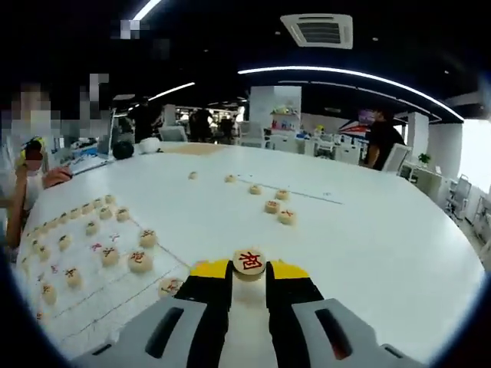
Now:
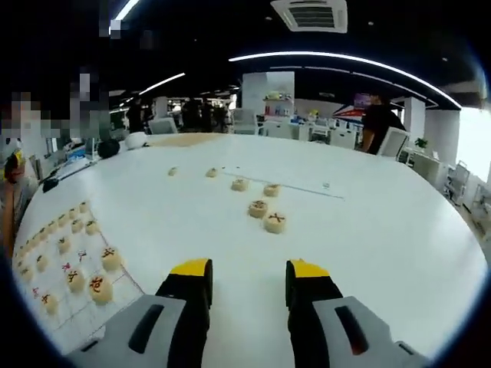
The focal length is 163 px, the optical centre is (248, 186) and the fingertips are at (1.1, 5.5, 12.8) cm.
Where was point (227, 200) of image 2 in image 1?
[244, 202]
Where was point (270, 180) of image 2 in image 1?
[279, 187]
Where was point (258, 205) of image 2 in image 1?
[272, 204]
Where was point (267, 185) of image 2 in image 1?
[278, 190]
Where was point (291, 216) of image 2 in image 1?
[300, 216]
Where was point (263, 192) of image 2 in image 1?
[275, 196]
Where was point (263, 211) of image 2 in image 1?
[276, 209]
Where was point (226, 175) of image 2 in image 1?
[241, 182]
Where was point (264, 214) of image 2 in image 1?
[277, 211]
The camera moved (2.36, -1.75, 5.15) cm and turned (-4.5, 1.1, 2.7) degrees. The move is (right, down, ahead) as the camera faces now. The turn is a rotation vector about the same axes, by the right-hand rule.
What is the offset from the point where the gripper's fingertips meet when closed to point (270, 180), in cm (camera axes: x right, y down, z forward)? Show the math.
In image 1: (279, 187)
Lens distortion: small
Corrected for the turn = (279, 187) rotated by (4.5, -1.1, -2.7) degrees = (276, 173)
Disparity in y = 173 - 180 = -7 px, too small to triangulate
Estimated depth ~ 32.0 cm
Right of the camera = (x - centre x) * depth / focal length = (270 - 248) * 32.0 / 163 = 4.3 cm
Down from the camera = (y - centre y) * depth / focal length = (180 - 186) * 32.0 / 163 = -1.2 cm
From the fingertips = (right, down, depth) - fingertips = (4.3, -1.2, 32.0) - (1.1, 5.5, 12.8) = (3.2, -6.7, 19.2) cm
Between the fingers? no
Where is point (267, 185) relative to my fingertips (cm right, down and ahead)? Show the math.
In image 1: (278, 190)
Lens distortion: small
Corrected for the turn = (278, 190) rotated by (4.5, -1.1, -2.7) degrees = (275, 176)
Disparity in y = 176 - 185 = -9 px, too small to triangulate
Estimated depth ~ 27.7 cm
Right of the camera = (x - centre x) * depth / focal length = (267 - 248) * 27.7 / 163 = 3.2 cm
Down from the camera = (y - centre y) * depth / focal length = (185 - 186) * 27.7 / 163 = -0.2 cm
From the fingertips = (right, down, depth) - fingertips = (3.2, -0.2, 27.7) - (1.1, 5.5, 12.8) = (2.1, -5.7, 14.9) cm
Between the fingers? no
